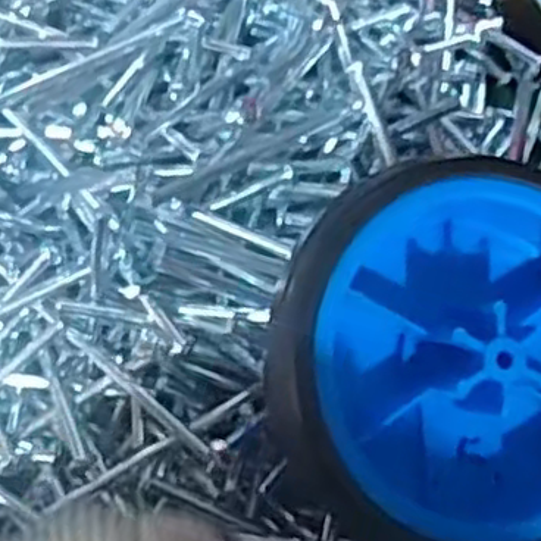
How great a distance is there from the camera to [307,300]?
295 mm

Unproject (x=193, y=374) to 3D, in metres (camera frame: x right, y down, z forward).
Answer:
(-0.030, 0.039, 0.363)

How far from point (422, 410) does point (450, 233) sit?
0.206 feet

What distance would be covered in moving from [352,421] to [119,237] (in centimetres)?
11.1

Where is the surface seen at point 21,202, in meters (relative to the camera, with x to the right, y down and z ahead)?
(-0.096, -0.026, 0.361)

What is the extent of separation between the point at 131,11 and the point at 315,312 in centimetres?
15.8

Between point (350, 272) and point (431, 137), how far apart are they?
9.9 centimetres

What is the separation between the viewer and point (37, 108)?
353 mm

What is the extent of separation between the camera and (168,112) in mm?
361

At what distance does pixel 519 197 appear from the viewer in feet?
1.043

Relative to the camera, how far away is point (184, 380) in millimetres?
361

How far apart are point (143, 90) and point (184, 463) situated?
143mm

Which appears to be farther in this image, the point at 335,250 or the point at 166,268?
the point at 166,268

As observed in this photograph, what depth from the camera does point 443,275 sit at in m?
0.338

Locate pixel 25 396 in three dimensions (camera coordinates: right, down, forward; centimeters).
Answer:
(-9.6, 4.9, 36.8)

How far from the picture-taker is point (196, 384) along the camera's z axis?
14.41 inches

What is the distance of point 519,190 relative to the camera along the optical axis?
317 millimetres

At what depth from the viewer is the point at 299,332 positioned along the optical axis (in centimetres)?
29.4

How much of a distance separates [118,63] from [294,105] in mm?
71
